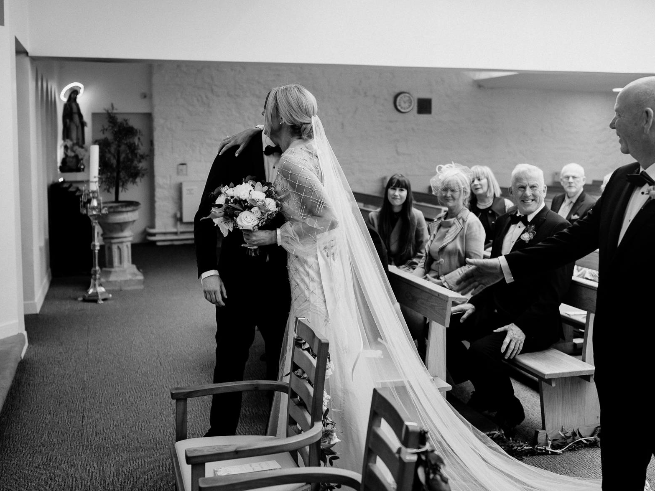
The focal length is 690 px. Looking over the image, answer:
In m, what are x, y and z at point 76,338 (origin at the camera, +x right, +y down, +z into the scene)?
(-1.95, 0.72, 5.44)

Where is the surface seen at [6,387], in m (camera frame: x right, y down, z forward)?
(-1.78, 0.79, 3.88)

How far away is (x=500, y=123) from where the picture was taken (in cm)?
1221

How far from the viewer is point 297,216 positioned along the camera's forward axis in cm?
283

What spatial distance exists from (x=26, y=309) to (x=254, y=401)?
3.12 m

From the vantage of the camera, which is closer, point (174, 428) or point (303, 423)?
point (303, 423)

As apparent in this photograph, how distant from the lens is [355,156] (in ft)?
38.4

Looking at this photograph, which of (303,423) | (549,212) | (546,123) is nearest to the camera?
(303,423)

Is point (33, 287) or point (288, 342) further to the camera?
point (33, 287)

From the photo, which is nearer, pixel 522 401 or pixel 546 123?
pixel 522 401

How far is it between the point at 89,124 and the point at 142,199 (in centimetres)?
140

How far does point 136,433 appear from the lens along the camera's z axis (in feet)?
11.7

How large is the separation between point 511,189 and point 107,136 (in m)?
8.29

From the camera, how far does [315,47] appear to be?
5.75 m

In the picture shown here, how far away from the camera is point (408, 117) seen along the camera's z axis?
468 inches

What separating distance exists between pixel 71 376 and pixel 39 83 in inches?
142

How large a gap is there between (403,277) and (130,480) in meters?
1.69

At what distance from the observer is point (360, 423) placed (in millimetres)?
2550

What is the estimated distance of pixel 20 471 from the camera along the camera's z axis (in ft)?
10.2

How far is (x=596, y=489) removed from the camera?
2.80m

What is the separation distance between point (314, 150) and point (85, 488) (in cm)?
172

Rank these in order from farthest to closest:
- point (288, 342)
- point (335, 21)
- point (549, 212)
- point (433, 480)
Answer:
point (335, 21), point (549, 212), point (288, 342), point (433, 480)

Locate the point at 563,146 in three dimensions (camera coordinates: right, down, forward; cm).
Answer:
(435, -182, 1258)
